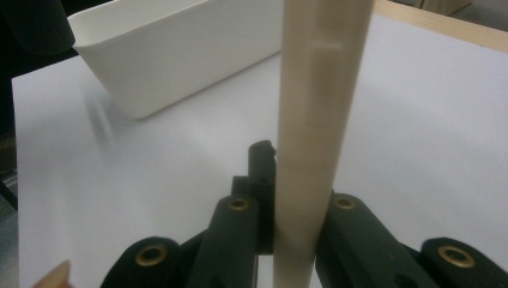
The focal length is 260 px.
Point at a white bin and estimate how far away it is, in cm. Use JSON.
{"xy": [159, 47], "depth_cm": 25.2}
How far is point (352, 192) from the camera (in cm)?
20.5
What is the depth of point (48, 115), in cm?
32.0
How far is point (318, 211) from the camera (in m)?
0.068
